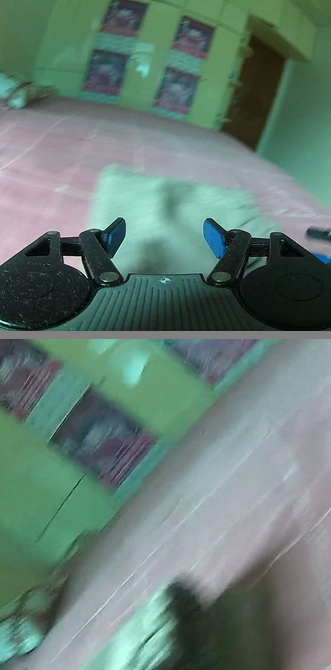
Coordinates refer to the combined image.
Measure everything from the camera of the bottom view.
[request] Camera distance of the spot at x=111, y=488?
[reply] The camera is 2.11 metres from the spot at x=111, y=488.
[request] Measure the spot at x=87, y=505 to the spot at x=75, y=498, straight line.
[reply] approx 0.08 metres
[request] Which is nearer to the camera, would you say: the spot at x=25, y=349 or the spot at x=87, y=505?
[reply] That's the spot at x=25, y=349.
